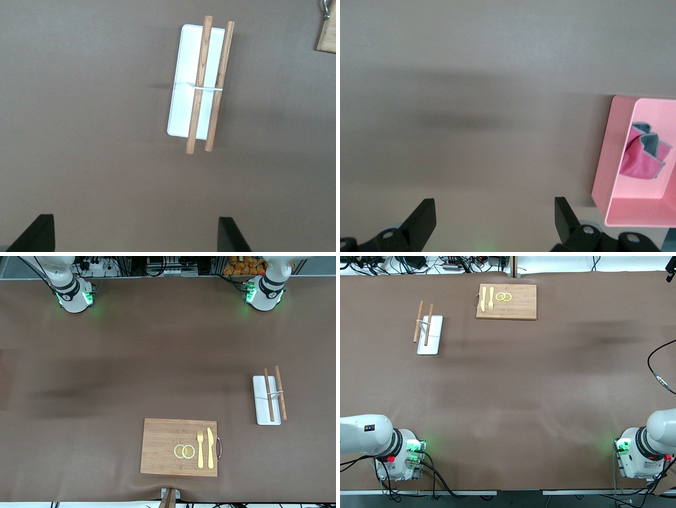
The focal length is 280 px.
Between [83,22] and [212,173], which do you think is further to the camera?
[212,173]

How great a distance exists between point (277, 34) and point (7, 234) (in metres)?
0.792

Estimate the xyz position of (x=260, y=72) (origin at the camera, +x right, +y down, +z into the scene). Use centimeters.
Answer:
(20.3, -11.6, 61.6)

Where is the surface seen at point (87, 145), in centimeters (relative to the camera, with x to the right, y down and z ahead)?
(-18.5, 4.4, 63.3)

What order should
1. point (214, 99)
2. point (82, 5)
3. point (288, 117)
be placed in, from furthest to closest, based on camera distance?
point (288, 117) → point (82, 5) → point (214, 99)

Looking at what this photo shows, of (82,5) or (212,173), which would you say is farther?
(212,173)

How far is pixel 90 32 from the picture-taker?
58.2 cm

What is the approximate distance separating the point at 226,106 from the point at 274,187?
23.2 cm

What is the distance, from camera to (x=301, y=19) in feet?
1.953

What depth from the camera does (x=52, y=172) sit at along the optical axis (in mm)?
643

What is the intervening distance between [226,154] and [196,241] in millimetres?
235

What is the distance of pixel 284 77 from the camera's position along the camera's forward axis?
620 mm

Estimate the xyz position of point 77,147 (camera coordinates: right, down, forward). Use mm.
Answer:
(-209, 51, 633)

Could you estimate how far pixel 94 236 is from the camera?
68.1cm

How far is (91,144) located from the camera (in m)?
0.632

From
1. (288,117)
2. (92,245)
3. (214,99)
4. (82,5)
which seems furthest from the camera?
(92,245)

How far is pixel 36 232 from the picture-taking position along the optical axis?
0.412ft

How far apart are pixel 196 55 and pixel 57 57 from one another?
301mm

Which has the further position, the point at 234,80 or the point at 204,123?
the point at 234,80

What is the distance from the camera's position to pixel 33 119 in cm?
61.5

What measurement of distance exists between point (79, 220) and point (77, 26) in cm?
45.6

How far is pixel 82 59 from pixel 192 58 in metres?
0.236

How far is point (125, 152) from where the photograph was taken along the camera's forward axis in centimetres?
64.0
